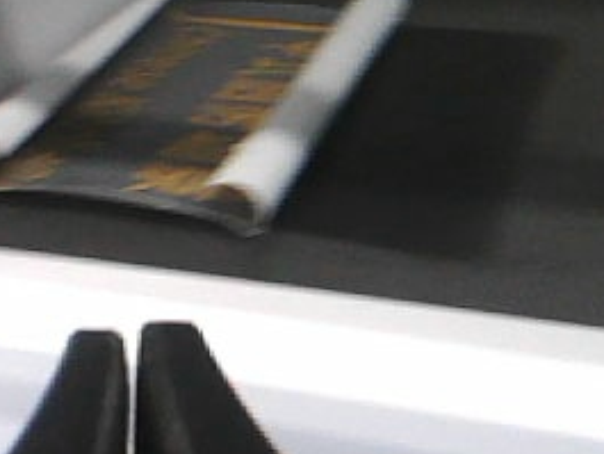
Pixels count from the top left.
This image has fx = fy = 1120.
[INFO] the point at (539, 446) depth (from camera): 0.425 metres
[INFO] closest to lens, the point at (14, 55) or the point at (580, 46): the point at (14, 55)
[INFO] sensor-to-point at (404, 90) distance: 0.796 metres
